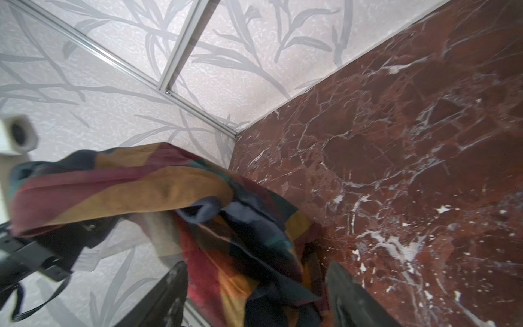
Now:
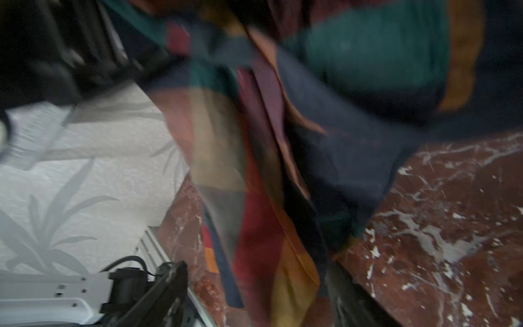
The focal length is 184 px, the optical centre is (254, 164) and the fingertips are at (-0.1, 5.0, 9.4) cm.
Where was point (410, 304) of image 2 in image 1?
[394, 302]
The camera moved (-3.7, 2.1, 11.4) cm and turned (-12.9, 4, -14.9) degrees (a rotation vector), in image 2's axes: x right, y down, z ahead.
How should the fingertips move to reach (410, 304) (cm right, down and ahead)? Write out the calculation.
Match in image 1: (394, 302)
Lens distortion: small
Corrected for the turn = (394, 302) rotated by (12.9, -4, 14.9) degrees = (330, 265)
Disparity in x = 330 - 410 = -80 px
Pixels from centre = 330 - 254 = 76 px
Depth = (focal length × move right - pixels from centre × move ahead) / disparity = (184 × (-3.7) - 76 × 11.4) / (-80) = (-680.8 - 866.4) / (-80) = -1547.2 / (-80) = 19.3 cm
Right of the camera ≈ 16.4 cm
Down from the camera ≈ 13.7 cm
From the fingertips = (right, down, depth) - fingertips = (16.4, 13.7, 19.3) - (-0.1, 5.0, 9.4) = (16.5, 8.7, 9.9) cm
Is that point where the fingertips would close? no
